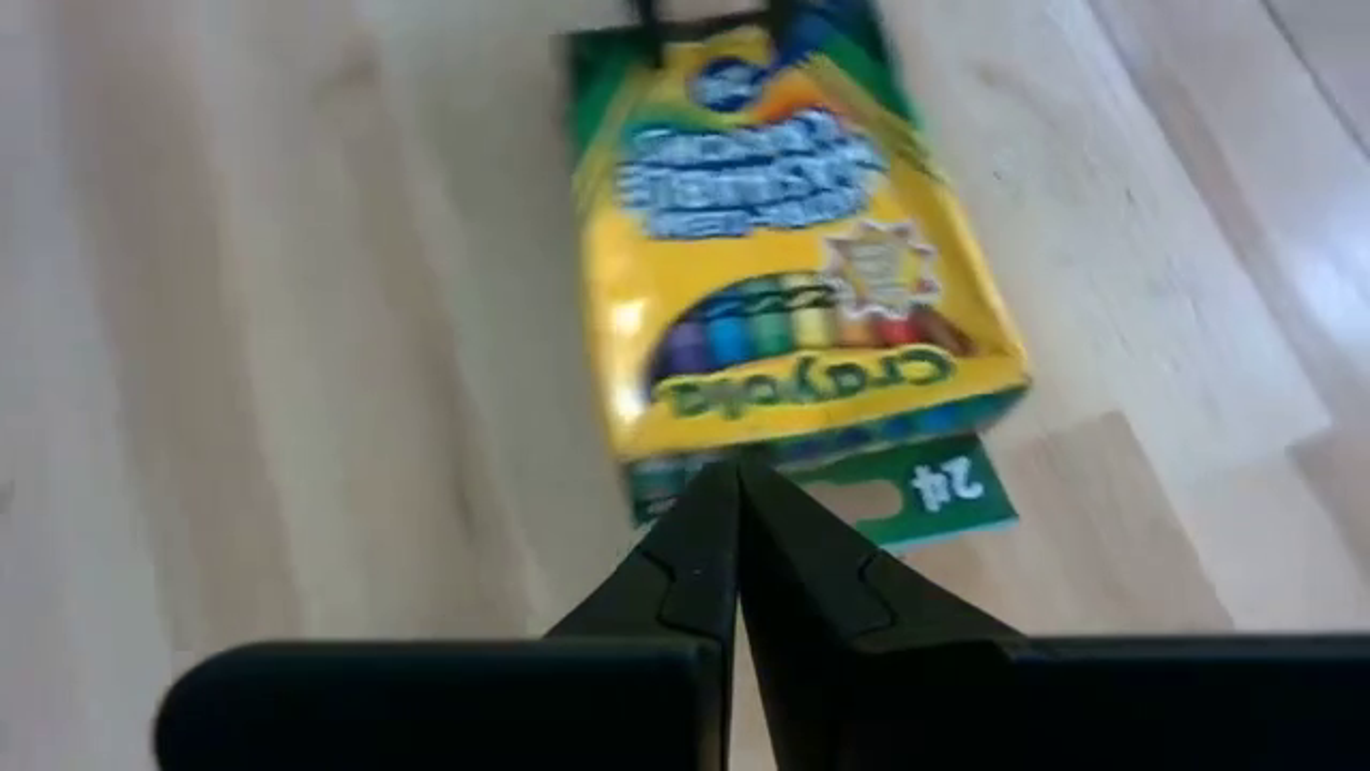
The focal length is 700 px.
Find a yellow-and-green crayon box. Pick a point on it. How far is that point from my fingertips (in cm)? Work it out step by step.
Where the fingertips would meet: pixel (748, 500), depth ≈ 10.9 cm
Yellow-and-green crayon box: pixel (805, 341), depth ≈ 12.4 cm
Ahead = object depth - fingertip depth = 12.4 - 10.9 = 1.5 cm
Right of the fingertips ≈ 1.2 cm
Down from the fingertips ≈ -2.5 cm
Distance = sqrt(ahead^2 + right^2 + down^2) = sqrt(1.5^2 + 1.2^2 + (-2.5)^2) = 3.2 cm
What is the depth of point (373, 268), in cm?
16.0
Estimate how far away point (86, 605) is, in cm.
14.1
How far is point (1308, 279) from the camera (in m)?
0.162
